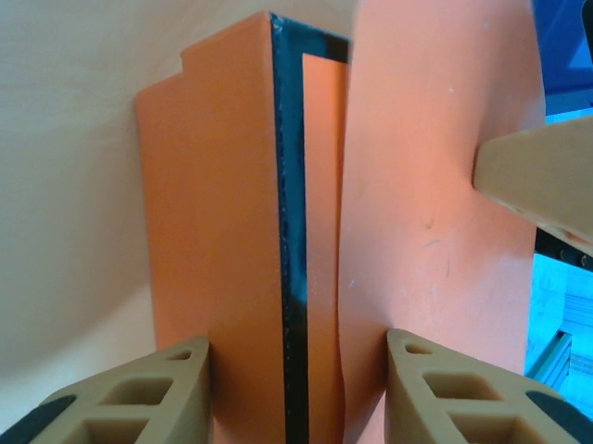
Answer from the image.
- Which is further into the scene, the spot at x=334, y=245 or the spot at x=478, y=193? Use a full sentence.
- Of the spot at x=334, y=245 and the spot at x=478, y=193, the one farther from the camera is the spot at x=478, y=193.
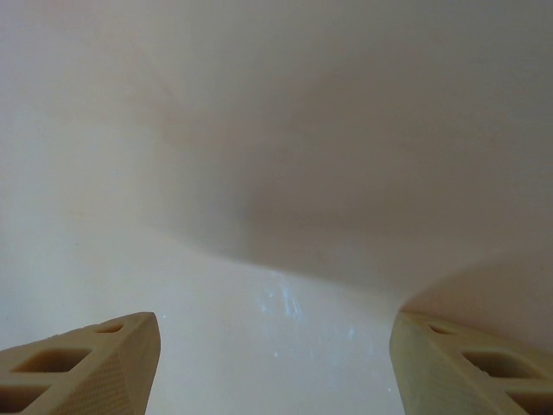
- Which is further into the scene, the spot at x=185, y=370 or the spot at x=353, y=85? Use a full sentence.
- Of the spot at x=185, y=370 and the spot at x=353, y=85, the one farther from the camera is the spot at x=185, y=370.
